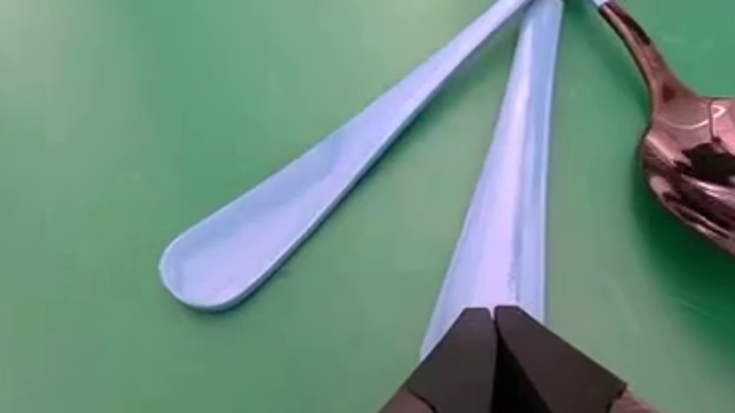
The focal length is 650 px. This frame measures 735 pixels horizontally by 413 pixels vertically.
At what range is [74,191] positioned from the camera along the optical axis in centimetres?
14.4

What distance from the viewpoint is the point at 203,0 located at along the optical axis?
6.71 inches

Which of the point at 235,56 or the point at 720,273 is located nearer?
the point at 720,273

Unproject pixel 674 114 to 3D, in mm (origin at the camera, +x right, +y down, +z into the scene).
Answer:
(61, -18, 123)

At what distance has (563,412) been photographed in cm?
6.6

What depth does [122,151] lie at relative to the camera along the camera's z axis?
0.15m

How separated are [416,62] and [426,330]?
6.5 cm

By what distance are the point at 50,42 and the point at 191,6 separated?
0.119ft

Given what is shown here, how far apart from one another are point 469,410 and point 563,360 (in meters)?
0.02

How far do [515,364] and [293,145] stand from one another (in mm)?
78

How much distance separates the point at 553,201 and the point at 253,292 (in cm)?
6.2

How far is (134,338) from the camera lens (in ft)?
0.41

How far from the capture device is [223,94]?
0.15m

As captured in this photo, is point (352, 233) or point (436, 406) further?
point (352, 233)

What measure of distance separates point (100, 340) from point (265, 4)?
0.09 meters

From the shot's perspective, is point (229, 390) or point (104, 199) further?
point (104, 199)

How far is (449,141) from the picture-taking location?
137 mm

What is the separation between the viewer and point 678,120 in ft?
0.40

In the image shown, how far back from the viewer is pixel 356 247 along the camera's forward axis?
12.7cm

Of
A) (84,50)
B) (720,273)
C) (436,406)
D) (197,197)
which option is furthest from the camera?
(84,50)

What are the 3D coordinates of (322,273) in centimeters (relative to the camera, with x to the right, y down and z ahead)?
(-0.8, 1.3, 12.6)

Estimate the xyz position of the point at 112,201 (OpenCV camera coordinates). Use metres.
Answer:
(-0.054, -0.001, 0.141)

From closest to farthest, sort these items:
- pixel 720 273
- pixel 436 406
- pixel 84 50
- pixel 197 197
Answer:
pixel 436 406 → pixel 720 273 → pixel 197 197 → pixel 84 50
